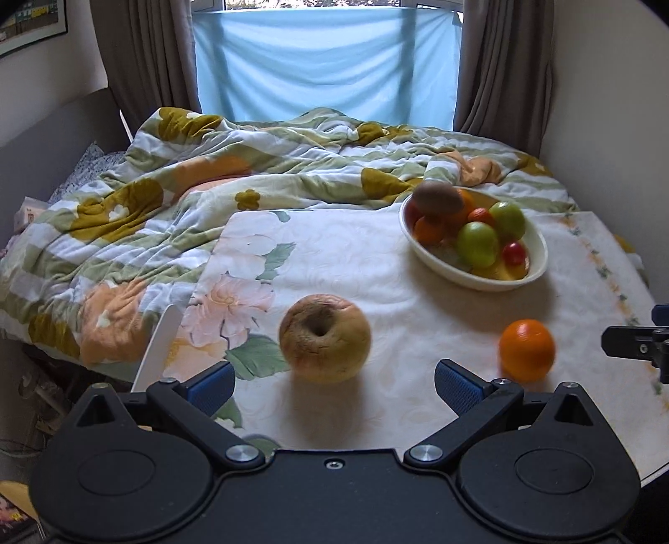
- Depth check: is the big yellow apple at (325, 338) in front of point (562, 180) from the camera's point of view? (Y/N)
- Y.
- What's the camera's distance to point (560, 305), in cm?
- 29.6 centimeters.
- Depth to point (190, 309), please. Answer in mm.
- 294 millimeters.
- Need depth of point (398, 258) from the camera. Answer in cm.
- 34.9 centimeters.
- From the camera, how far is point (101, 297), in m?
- 0.558 meters.
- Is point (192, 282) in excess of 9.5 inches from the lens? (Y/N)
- Y.
